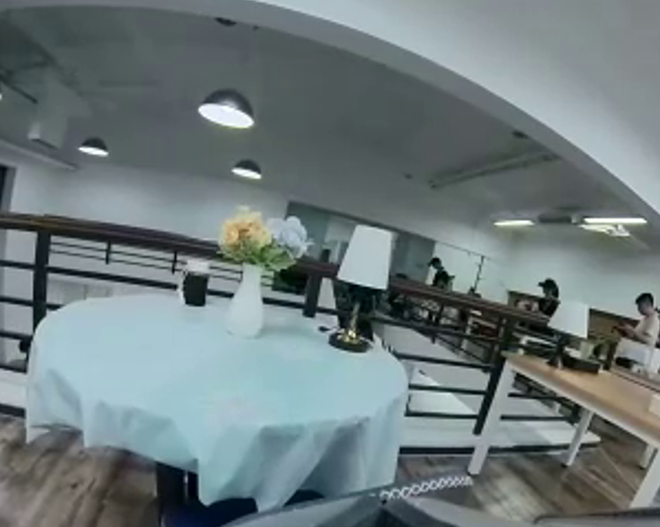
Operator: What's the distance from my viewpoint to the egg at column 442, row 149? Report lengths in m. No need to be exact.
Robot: not in the image
Operator: Locate any table with one point.
Robot: column 219, row 389
